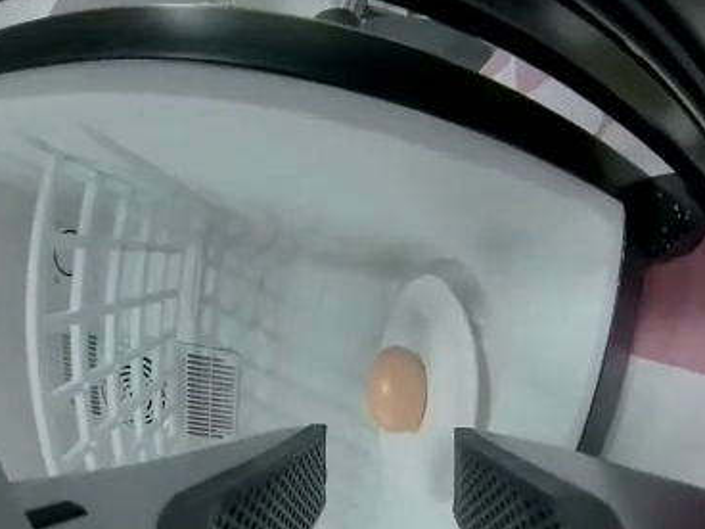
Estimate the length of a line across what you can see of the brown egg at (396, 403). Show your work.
Physical size ≈ 5.9 cm
Edge pixels: (396, 347), (396, 434)
Size in the image = 434 − 347 = 87 px
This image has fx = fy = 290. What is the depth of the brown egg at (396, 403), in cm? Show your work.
Depth = focal length × physical size ÷ size in the image = 290 × 5.9 ÷ 87 = 19.7 cm
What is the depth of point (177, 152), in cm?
8.2
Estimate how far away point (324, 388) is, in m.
0.282
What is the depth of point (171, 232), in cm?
18.9
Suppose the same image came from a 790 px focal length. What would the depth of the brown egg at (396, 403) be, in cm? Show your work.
Depth = focal length × physical size ÷ size in the image = 790 × 5.9 ÷ 87 = 53.6 cm
